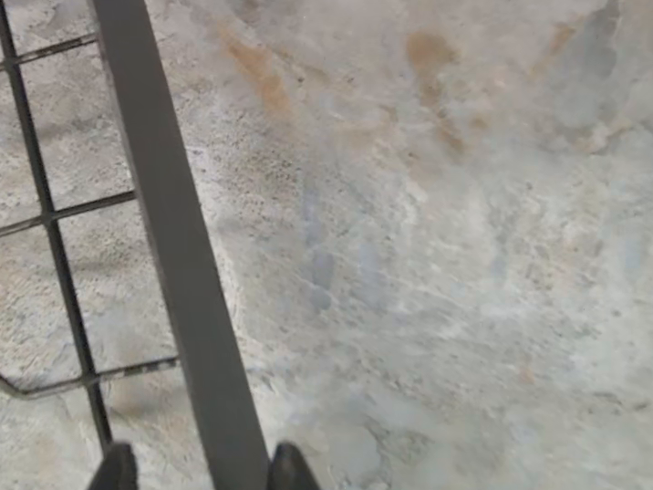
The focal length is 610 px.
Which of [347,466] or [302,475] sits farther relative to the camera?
[347,466]

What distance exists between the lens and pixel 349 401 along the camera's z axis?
165 mm

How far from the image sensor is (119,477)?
79mm

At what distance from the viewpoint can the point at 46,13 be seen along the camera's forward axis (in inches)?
5.78

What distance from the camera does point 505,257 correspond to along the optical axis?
163 mm

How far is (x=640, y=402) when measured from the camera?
169 mm

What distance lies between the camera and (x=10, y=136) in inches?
5.89

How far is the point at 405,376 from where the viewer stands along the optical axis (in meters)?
0.17

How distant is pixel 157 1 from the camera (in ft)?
0.49

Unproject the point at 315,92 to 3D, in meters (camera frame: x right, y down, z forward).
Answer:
(-0.004, -0.037, 0.156)

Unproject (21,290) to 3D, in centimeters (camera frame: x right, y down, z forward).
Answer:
(-8.1, 1.2, 15.5)

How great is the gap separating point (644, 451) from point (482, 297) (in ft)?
0.16

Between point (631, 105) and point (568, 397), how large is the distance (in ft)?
0.22

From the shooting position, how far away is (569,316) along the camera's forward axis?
0.17 metres

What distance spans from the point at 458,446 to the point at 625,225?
64mm

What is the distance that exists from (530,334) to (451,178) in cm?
3.9

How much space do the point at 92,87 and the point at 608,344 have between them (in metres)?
0.14

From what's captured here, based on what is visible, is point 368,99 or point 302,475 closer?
point 302,475

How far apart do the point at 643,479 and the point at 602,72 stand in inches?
3.52

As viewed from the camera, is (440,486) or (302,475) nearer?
(302,475)

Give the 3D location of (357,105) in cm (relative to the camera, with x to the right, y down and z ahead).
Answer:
(0.7, -3.3, 15.7)
